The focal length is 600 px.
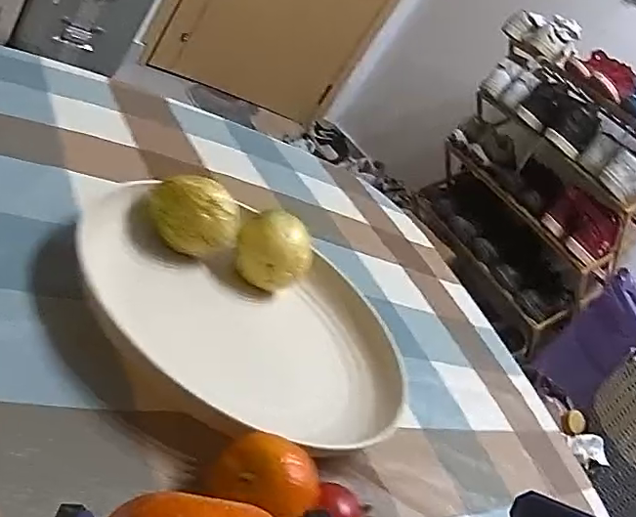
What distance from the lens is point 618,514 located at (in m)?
1.111

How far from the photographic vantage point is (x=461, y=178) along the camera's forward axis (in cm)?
208.3

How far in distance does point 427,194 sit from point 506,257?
0.355 metres

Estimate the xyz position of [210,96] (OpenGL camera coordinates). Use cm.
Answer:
(-41.5, 67.4, -239.1)

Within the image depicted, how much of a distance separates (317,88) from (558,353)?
168.8 cm

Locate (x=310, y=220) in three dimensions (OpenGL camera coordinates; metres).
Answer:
(-0.006, 0.034, -0.530)

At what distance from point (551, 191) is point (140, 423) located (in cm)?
174.6

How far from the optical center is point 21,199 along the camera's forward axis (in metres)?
0.305

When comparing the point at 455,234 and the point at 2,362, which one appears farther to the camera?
the point at 455,234

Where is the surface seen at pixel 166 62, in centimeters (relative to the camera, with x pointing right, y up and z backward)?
(-57.8, 81.8, -231.8)

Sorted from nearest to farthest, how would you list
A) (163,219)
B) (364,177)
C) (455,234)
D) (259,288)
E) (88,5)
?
(163,219)
(259,288)
(88,5)
(455,234)
(364,177)

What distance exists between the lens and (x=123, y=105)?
50.4cm

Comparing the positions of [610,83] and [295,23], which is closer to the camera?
[610,83]

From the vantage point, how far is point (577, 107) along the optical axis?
1.625m

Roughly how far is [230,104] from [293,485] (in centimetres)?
237.3

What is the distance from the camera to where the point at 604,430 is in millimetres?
1133

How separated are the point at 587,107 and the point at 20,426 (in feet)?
5.887

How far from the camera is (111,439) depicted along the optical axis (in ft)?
0.706

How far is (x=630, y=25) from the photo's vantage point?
1.835 metres

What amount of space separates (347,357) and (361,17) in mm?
2502

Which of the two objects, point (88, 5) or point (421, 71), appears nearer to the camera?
point (88, 5)

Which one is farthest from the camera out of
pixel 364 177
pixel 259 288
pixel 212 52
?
pixel 212 52

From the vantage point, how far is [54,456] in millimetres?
193
